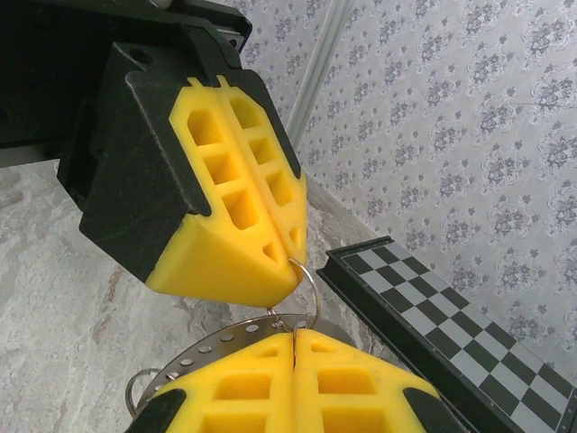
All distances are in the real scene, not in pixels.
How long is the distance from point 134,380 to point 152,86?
31.7 centimetres

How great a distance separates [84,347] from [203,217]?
32.8 centimetres

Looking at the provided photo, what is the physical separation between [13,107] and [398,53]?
0.76 metres

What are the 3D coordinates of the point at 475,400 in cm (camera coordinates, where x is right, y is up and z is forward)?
(21.2, -20.9, 39.8)

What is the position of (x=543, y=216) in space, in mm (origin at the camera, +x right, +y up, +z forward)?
(393, 1, 540)

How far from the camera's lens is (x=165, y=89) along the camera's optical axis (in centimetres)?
8.6

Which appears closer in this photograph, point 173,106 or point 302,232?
point 173,106

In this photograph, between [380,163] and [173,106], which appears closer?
[173,106]

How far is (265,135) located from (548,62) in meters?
0.61

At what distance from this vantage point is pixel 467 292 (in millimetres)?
632

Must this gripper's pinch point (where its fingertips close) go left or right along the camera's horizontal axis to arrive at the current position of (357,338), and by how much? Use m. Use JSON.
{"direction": "right", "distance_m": 0.089}

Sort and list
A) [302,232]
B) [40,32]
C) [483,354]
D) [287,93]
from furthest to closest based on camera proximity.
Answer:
[287,93]
[483,354]
[302,232]
[40,32]

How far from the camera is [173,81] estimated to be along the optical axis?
8.9 centimetres

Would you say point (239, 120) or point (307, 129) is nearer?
point (239, 120)

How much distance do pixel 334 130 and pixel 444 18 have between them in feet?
1.04

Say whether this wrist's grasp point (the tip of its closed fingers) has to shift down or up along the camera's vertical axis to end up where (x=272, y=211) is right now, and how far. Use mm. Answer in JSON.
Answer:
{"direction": "up", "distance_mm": 37}

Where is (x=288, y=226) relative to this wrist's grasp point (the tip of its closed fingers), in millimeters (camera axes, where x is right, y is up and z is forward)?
(-1, 32, 12)

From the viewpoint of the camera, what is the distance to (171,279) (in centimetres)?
9.6

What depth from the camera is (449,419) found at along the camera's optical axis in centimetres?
5.4

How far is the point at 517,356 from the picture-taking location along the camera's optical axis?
48.4cm

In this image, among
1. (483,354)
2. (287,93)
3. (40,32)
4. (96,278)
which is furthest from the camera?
(287,93)

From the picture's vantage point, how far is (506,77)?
57.1 centimetres

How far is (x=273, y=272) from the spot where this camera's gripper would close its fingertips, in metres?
0.02

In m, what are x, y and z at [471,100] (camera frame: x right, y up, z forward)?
(0.320, 0.204, 0.613)

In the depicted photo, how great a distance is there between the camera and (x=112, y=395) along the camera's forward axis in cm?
30.5

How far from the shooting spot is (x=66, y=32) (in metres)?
0.08

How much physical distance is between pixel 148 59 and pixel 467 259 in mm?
656
